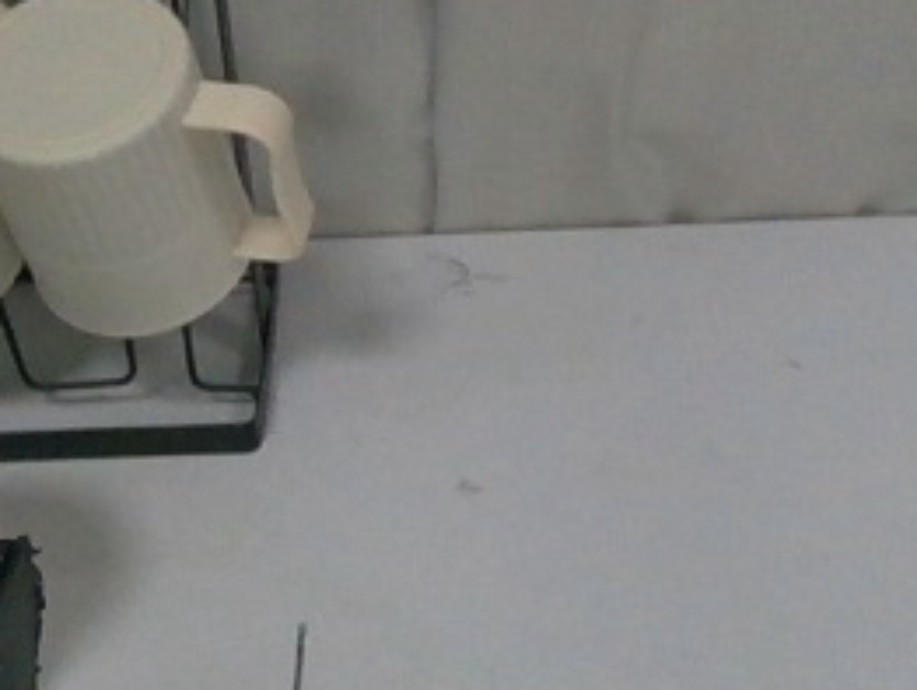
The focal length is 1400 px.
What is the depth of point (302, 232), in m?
0.484
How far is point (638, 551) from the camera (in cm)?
47.3
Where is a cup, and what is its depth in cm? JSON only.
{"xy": [92, 113], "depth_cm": 42.0}
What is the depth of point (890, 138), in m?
0.626
